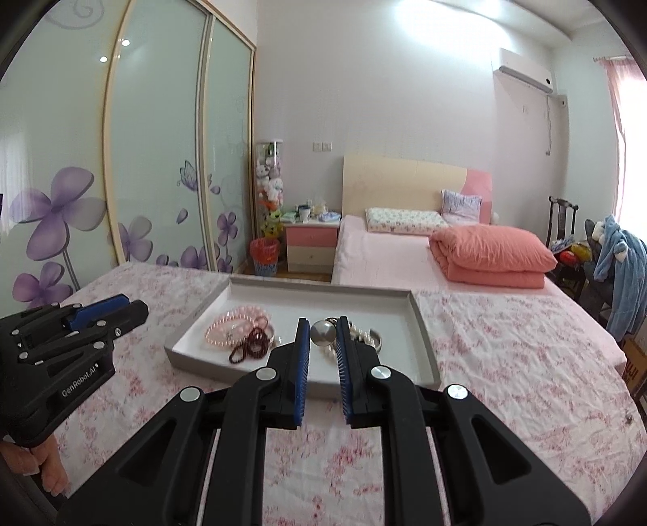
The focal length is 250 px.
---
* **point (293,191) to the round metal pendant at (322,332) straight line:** 2.346 m.
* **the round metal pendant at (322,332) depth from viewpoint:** 0.119 m.
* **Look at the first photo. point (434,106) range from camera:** 1.855 m.
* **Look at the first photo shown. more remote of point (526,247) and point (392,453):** Point (526,247).
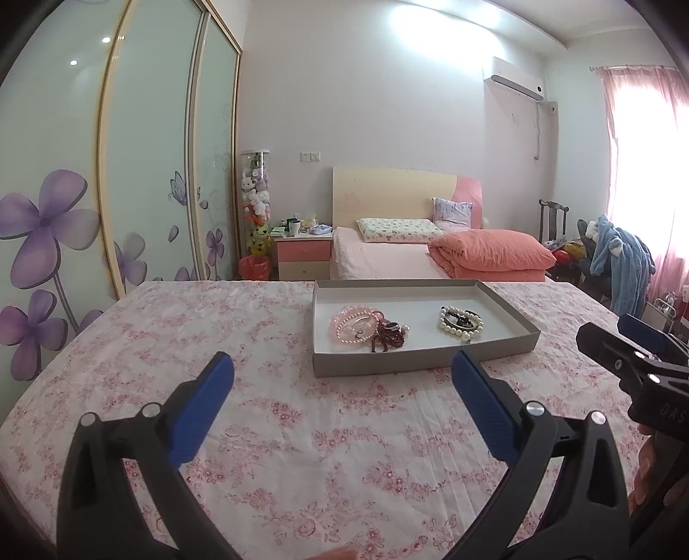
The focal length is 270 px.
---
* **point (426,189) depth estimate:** 2.282 m.
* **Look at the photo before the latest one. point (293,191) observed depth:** 2.335 m.
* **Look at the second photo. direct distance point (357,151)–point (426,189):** 0.728 m.
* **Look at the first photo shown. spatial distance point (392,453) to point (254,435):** 0.035 m.
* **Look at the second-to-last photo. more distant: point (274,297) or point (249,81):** Point (249,81).
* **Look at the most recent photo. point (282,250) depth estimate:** 2.093 m.
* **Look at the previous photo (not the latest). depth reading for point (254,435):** 0.052 m.
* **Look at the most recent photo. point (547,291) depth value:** 0.523 m.
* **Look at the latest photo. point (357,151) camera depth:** 2.182 m.
